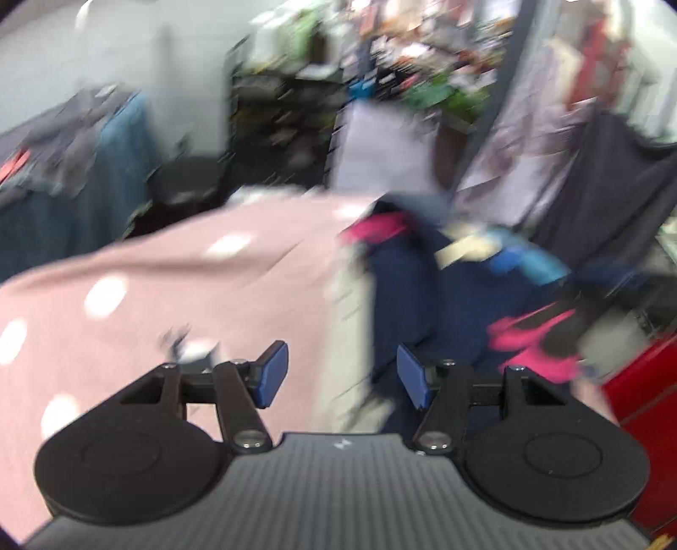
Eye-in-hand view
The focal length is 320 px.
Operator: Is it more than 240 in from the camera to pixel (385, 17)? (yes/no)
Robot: no
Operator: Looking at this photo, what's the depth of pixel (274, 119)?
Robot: Around 75.2 cm.
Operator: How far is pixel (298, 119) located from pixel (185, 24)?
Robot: Looks like 67.6 cm.
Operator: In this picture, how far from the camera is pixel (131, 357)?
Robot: About 24.8 cm.
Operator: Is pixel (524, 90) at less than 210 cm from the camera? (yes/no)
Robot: yes
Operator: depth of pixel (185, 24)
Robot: The depth is 76.5 cm.
